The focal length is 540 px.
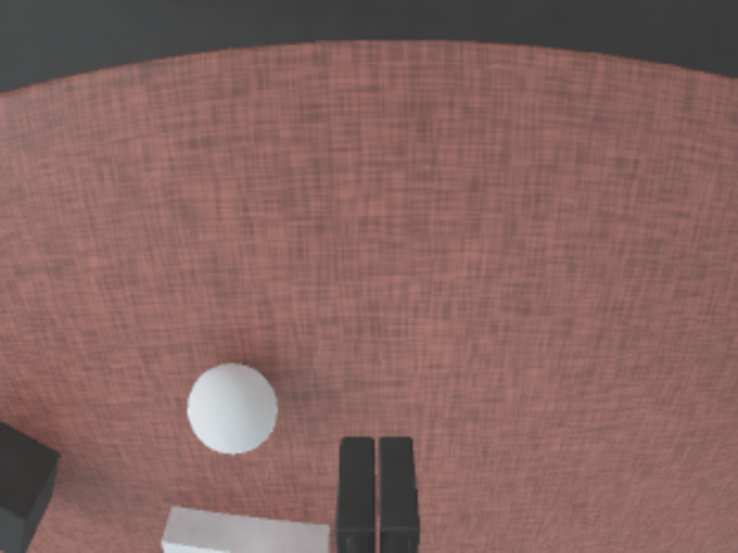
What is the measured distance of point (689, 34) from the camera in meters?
0.772

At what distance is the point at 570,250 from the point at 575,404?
0.093 m

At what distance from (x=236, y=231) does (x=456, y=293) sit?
10.1 cm

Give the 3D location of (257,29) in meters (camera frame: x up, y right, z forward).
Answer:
(0.400, -0.178, 0.791)

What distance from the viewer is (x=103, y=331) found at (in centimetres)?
24.7

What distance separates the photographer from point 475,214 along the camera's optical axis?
22.2 cm

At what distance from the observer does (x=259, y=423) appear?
0.228 m

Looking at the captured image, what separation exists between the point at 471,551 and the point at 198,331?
0.239 metres

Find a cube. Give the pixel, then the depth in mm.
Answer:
(1, 485), 242 mm

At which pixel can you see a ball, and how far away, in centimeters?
(233, 409), 22.1 centimeters

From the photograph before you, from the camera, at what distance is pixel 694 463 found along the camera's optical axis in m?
0.297

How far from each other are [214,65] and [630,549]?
0.417 metres

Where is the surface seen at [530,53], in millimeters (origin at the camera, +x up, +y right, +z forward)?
(88, 62, 191)

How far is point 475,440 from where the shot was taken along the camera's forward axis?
280 mm

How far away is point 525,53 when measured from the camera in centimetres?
19.1

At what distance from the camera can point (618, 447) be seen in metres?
0.286
